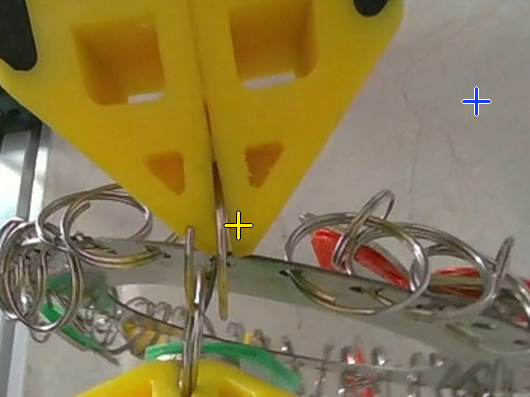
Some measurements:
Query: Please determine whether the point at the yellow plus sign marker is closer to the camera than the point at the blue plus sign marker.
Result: yes
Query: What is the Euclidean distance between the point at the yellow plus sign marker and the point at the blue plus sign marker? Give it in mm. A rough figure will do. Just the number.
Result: 310
